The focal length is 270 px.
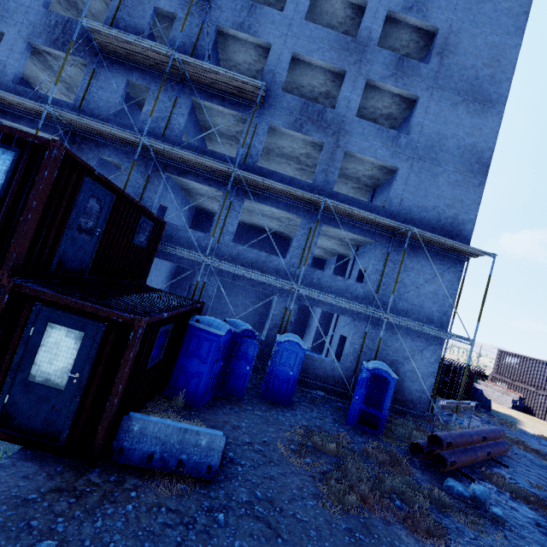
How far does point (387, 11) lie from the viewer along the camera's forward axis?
14.5 meters

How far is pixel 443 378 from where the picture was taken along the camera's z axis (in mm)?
20438

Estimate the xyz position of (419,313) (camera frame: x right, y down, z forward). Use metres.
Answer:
(7.21, 1.97, 13.52)

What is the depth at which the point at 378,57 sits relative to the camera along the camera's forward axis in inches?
556

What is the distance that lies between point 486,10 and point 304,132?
40.2ft

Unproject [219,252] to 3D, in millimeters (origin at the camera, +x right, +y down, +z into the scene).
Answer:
(-2586, -998, 13031)

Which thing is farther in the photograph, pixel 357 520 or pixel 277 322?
pixel 277 322

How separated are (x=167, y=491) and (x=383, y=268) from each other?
1188 centimetres

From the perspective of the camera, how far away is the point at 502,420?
62.6 ft

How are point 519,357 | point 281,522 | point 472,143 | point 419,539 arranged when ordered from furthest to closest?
point 519,357
point 472,143
point 419,539
point 281,522

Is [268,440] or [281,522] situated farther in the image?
[268,440]

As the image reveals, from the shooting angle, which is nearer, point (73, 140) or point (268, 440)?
point (268, 440)

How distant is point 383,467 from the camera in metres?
7.70

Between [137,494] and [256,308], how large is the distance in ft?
54.3

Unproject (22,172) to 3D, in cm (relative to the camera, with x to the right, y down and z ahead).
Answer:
(-451, -182, 492)

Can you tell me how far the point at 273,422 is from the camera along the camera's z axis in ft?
27.5

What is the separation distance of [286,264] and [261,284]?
5.12ft

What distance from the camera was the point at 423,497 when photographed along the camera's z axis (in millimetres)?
6844

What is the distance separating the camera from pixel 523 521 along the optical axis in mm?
7199

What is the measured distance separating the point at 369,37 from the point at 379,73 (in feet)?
6.45

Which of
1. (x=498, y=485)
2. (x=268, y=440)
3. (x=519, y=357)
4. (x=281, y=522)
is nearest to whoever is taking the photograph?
(x=281, y=522)

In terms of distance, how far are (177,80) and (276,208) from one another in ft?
25.5

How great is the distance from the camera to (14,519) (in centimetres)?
352
